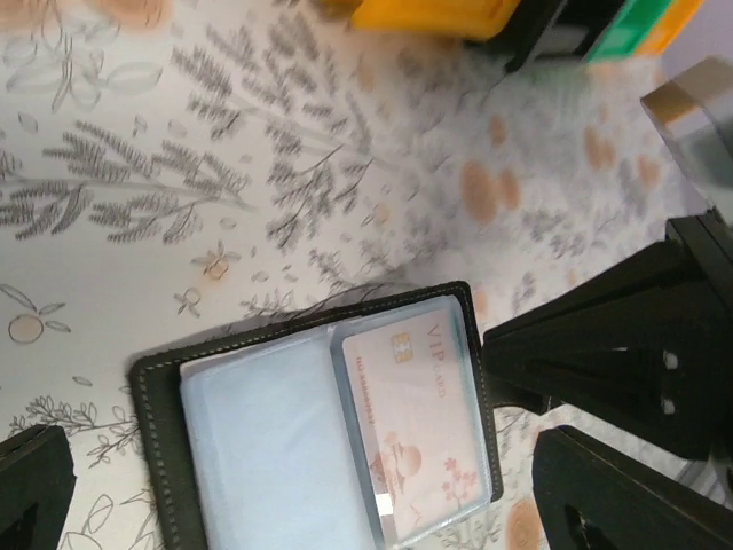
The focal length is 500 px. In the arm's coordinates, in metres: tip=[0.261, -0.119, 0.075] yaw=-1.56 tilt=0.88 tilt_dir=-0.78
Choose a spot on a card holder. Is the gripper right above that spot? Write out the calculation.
Card holder: pixel (155, 372)
Spot straight below the gripper: (148, 414)
Gap right in the picture ~ 0.002 m
Gap up in the picture ~ 0.013 m
Picture right, in the arm's axes = (cos(yaw), sin(yaw)) = (cos(-1.56), sin(-1.56)) = (0.011, -1.000)
Picture up, in the arm's axes = (-sin(yaw), cos(yaw)) = (1.000, 0.011)
Move = gap right * picture right + gap up * picture up = 0.002 * (0.011, -1.000) + 0.013 * (1.000, 0.011) = (0.013, -0.002) m
New position = tip + move = (0.261, -0.119) + (0.013, -0.002) = (0.274, -0.121) m
Distance to move = sqrt(0.013**2 + (-0.002)**2) = 0.013 m
Lined up (within 0.02 m)? 0.013 < 0.02, so yes
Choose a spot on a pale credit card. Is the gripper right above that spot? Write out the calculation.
Pale credit card: pixel (404, 363)
Spot straight below the gripper: (148, 414)
Gap right in the picture ~ 0.105 m
Gap up in the picture ~ 0.012 m
Picture right, in the arm's axes = (cos(yaw), sin(yaw)) = (cos(-1.56), sin(-1.56)) = (0.011, -1.000)
Picture up, in the arm's axes = (-sin(yaw), cos(yaw)) = (1.000, 0.011)
Move = gap right * picture right + gap up * picture up = 0.105 * (0.011, -1.000) + 0.012 * (1.000, 0.011) = (0.013, -0.105) m
New position = tip + move = (0.261, -0.119) + (0.013, -0.105) = (0.274, -0.224) m
Distance to move = sqrt(0.013**2 + (-0.105)**2) = 0.106 m
Lined up (within 0.02 m)? 0.106 >= 0.02, so no
